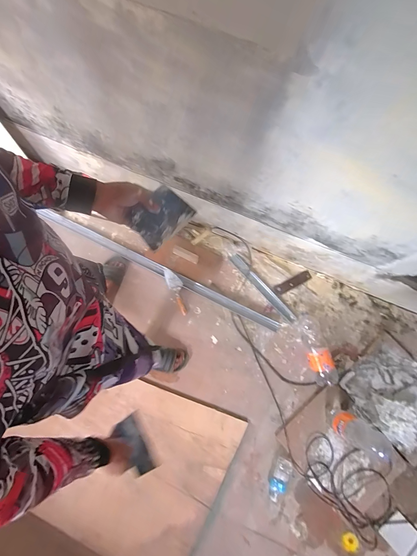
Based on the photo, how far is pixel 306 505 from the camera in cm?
125.7

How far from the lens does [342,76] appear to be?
520mm

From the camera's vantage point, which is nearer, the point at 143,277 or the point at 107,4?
the point at 107,4

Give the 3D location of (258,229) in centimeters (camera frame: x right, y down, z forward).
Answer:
(21.3, -21.4, 123.1)

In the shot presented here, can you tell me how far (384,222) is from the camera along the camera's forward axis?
0.885 meters

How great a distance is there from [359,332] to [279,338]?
0.402m

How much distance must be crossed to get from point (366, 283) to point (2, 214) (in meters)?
1.466

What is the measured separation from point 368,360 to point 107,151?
5.001ft

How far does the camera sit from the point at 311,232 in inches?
43.22

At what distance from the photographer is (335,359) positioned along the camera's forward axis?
140.3 cm

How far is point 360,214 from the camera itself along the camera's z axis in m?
0.888

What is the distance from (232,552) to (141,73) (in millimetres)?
1783

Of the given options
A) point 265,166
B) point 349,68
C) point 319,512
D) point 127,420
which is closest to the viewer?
point 349,68

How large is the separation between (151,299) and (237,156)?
79.9 cm

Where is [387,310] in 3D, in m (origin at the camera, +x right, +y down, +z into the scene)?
(0.901, 0.167, 1.477)

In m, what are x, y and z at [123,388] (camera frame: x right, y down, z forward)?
(-0.417, 0.533, 1.280)

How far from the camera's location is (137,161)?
1.065 meters

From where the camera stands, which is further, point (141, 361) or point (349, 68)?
point (141, 361)

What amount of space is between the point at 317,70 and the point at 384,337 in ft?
4.337

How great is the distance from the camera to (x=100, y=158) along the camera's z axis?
1.169 meters

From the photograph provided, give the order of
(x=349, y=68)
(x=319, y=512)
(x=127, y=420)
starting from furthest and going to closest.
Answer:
(x=319, y=512), (x=127, y=420), (x=349, y=68)

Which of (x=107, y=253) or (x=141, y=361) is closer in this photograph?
(x=141, y=361)

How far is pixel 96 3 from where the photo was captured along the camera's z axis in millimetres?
520
